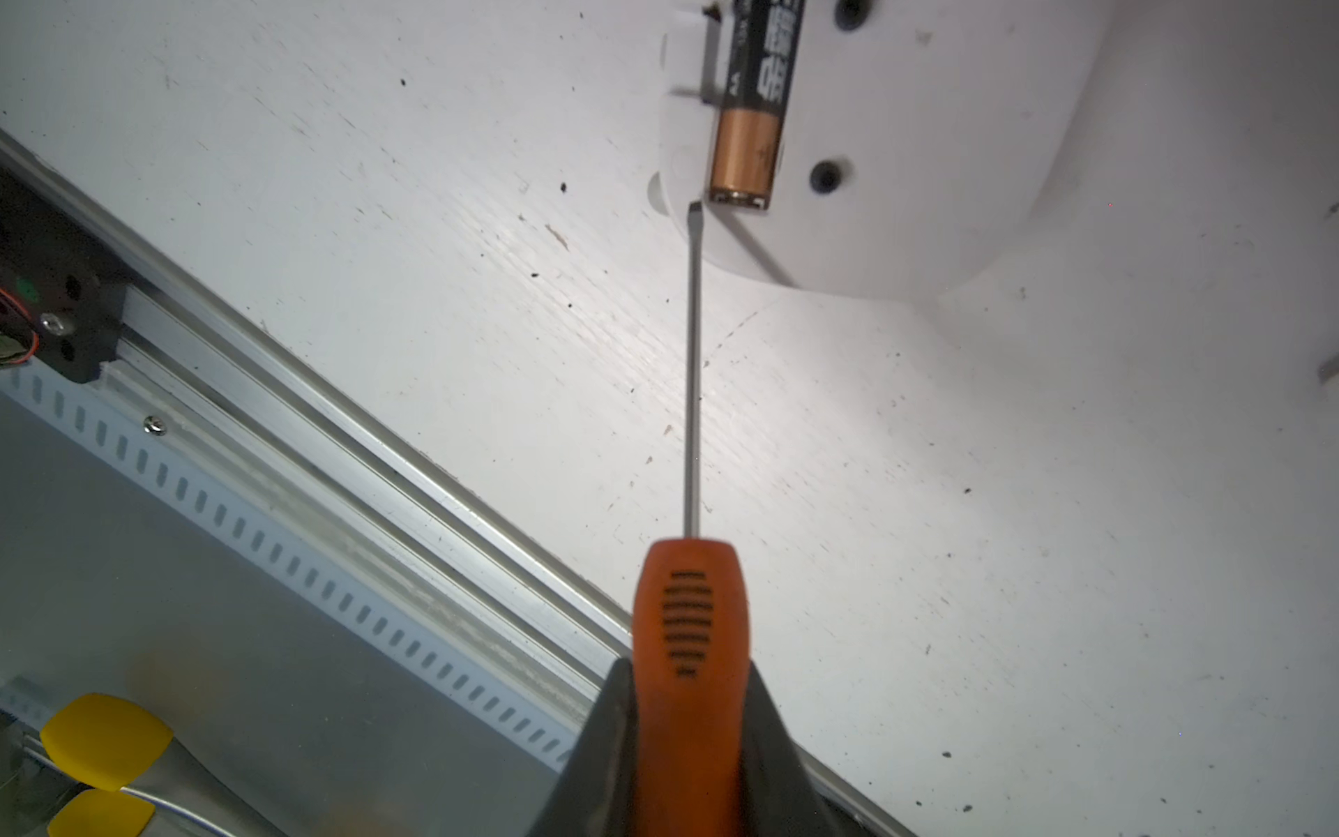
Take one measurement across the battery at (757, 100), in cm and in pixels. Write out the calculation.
Real size ≈ 1.4 cm
Edges: (723, 96), (786, 105)
Size in pixels = √((786 - 723)² + (105 - 96)²) = 64 px
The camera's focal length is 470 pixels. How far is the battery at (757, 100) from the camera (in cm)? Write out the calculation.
Distance from the camera = focal length × real size / size in pixels = 470 × 1.4 / 64 = 10.3 cm
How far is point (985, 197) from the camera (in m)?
0.107
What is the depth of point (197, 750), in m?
0.379
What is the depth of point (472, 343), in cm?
18.8
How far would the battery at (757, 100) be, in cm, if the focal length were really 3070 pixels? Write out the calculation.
Distance from the camera = focal length × real size / size in pixels = 3070 × 1.4 / 64 = 67.2 cm
